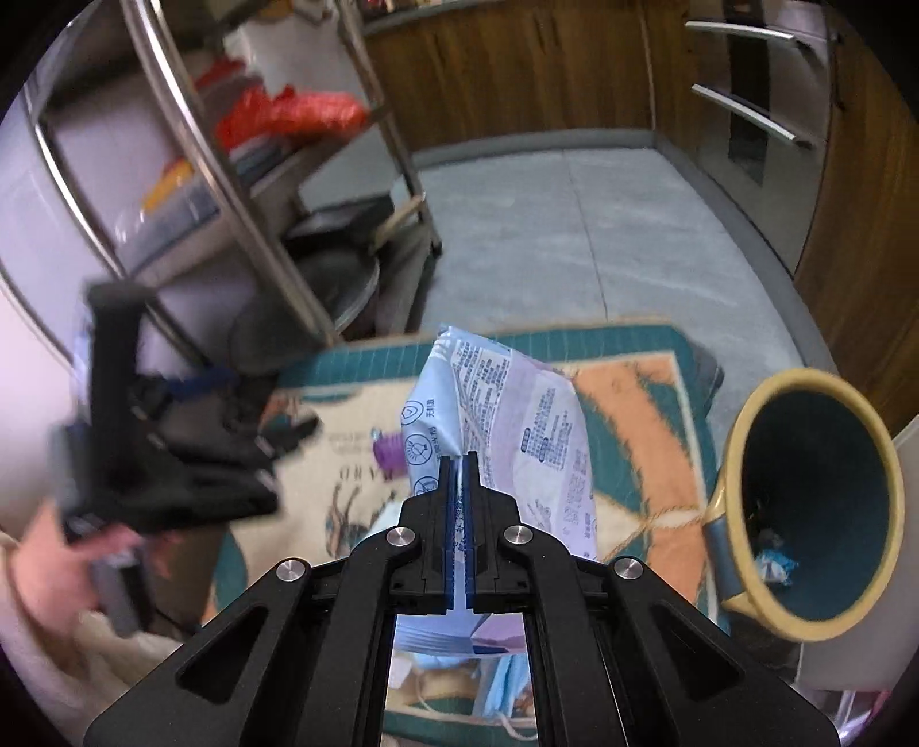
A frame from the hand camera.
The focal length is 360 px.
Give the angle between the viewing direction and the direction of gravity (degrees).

approx. 40 deg

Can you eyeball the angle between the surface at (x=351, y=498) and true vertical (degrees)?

approx. 89 deg

